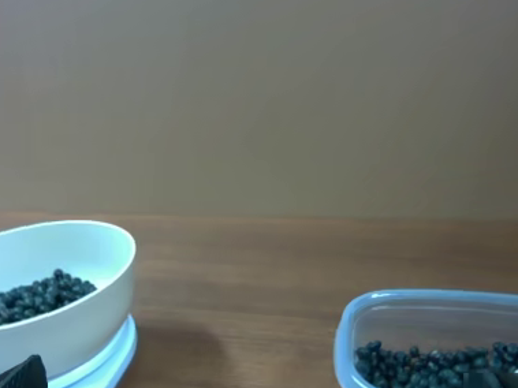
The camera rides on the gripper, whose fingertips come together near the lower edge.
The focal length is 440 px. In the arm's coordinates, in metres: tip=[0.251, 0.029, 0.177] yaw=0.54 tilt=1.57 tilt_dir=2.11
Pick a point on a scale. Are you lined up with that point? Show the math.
Scale: pixel (82, 387)
Spot straight below the gripper: below the image
Offset right in the image ≈ -0.143 m
Offset up in the image ≈ 0.176 m
Image right, in the arm's axes = (cos(yaw), sin(yaw)) = (cos(0.54), sin(0.54)) = (0.858, 0.514)
Image up, in the arm's axes = (-sin(yaw), cos(yaw)) = (-0.514, 0.858)
Move = offset right × image right + offset up × image up = -0.143 × (0.858, 0.514) + 0.176 × (-0.514, 0.858) = (-0.213, 0.078) m
New position = tip + move = (0.251, 0.029) + (-0.213, 0.078) = (0.038, 0.107) m
Length of the move = √((-0.213)² + 0.078²) = 0.227 m
Lined up (within 0.02 m)? 0.227 ≥ 0.02, so no
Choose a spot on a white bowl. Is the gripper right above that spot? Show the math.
White bowl: pixel (82, 246)
Spot straight below the gripper: below the image
Offset right in the image ≈ -0.173 m
Offset up in the image ≈ 0.293 m
Image right, in the arm's axes = (cos(yaw), sin(yaw)) = (cos(0.54), sin(0.54)) = (0.858, 0.514)
Image up, in the arm's axes = (-sin(yaw), cos(yaw)) = (-0.514, 0.858)
Move = offset right × image right + offset up × image up = -0.173 × (0.858, 0.514) + 0.293 × (-0.514, 0.858) = (-0.299, 0.162) m
New position = tip + move = (0.251, 0.029) + (-0.299, 0.162) = (-0.048, 0.191) m
Length of the move = √((-0.299)² + 0.162²) = 0.340 m
Lined up (within 0.02 m)? 0.340 ≥ 0.02, so no
